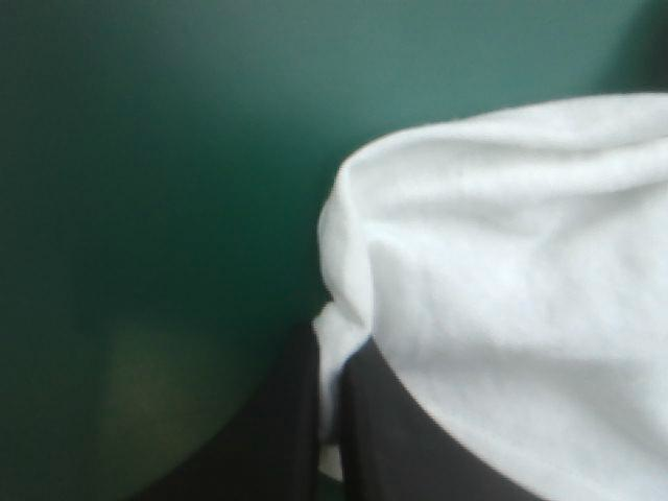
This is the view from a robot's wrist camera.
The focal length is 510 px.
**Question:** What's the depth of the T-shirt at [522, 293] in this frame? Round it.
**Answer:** 12 cm

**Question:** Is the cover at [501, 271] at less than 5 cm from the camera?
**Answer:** nope

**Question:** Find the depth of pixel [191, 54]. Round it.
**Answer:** 11 cm

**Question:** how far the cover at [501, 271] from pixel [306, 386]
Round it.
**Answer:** 6 cm

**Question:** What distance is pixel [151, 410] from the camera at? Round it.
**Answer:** 12 cm

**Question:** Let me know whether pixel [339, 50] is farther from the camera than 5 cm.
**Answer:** yep

